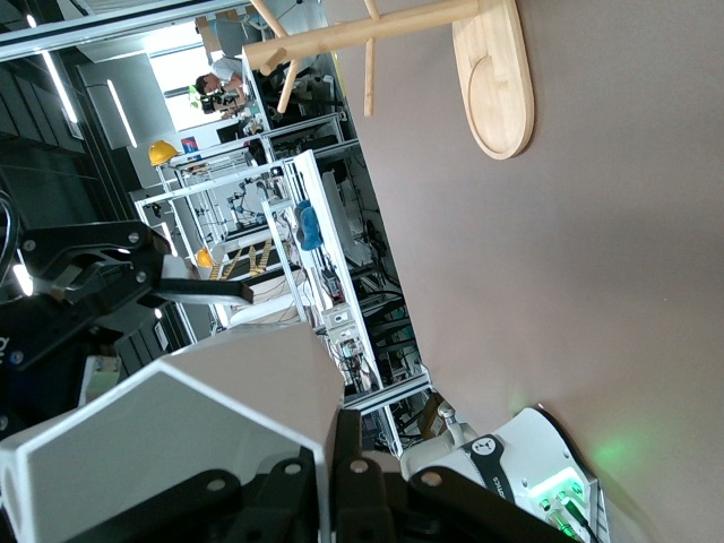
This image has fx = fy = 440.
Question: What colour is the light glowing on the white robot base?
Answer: The light on the robot base is green.

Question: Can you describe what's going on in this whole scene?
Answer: This looks like a robotics lab or workshop seen at a sideways tilt, with black gripper parts and a pale, box-like object close to the camera. A plain greyish-brown surface fills the right side, with a pegged stand and a white robot base on it. In the background there are metal frames, cables, hard hats and a person near a bright window.

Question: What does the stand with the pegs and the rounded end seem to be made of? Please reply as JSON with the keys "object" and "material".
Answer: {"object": "stand with pegs and a rounded end", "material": "wood"}

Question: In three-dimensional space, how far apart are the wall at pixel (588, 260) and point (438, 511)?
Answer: roughly 47.5 cm

